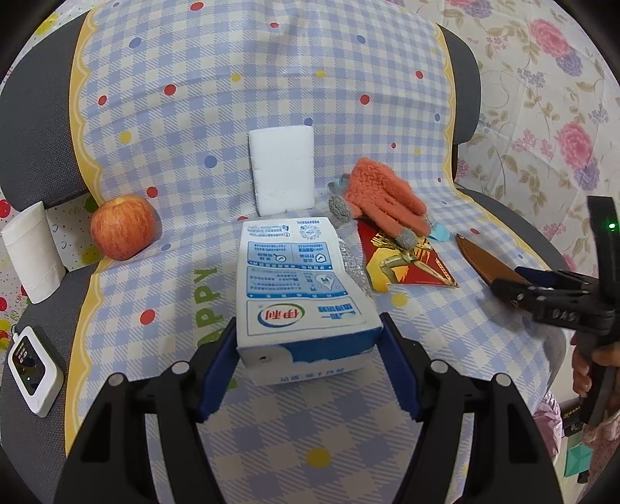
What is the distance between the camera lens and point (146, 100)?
16.0 centimetres

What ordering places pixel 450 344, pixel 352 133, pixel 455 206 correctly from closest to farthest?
pixel 450 344 < pixel 352 133 < pixel 455 206

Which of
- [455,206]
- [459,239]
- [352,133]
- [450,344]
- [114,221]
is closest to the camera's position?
[450,344]

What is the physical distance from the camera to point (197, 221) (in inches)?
10.71

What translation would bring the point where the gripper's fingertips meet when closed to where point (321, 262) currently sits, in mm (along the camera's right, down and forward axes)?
(8, -34, 14)

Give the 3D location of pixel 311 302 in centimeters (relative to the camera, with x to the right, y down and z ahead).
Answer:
(0.1, 2.0, 11.3)

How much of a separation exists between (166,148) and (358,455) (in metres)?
0.310

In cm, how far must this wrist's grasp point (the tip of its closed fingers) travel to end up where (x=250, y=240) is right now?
6.5

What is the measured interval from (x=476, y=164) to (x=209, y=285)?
638 millimetres

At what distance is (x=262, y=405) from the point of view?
11.6 centimetres

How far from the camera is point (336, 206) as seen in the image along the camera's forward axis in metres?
0.208

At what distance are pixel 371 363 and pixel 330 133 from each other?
273mm

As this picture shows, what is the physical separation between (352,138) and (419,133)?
13.2cm

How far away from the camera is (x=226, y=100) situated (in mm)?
198

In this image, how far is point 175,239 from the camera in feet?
0.772

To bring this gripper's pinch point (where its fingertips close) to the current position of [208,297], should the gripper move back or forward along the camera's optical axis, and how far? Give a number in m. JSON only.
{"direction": "forward", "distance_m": 0.043}

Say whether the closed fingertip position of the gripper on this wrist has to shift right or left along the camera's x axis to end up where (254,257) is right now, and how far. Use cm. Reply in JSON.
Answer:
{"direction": "left", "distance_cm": 3.2}

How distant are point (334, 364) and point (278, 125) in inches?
10.28

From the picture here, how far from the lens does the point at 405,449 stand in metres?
0.091

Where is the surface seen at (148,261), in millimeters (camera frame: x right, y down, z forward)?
(-165, -1, 206)

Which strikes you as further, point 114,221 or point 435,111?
point 435,111

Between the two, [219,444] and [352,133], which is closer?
[219,444]

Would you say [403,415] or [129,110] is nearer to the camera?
[403,415]

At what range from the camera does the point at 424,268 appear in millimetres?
194

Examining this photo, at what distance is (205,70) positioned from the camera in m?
0.168

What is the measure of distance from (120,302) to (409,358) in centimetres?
22.9

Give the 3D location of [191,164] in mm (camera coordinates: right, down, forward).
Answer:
(-132, -109, 228)
